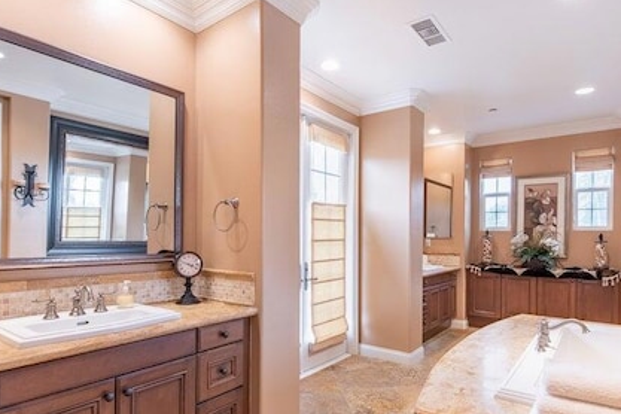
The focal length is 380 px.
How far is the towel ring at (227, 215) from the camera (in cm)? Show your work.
Opposite edges: (225, 198), (225, 232)
Actual size ≈ 20.3 cm
Apparent size = 232 - 198 = 34 px
Distance = focal length × actual size / apparent size = 380 × 20.3 / 34 = 226.9 cm
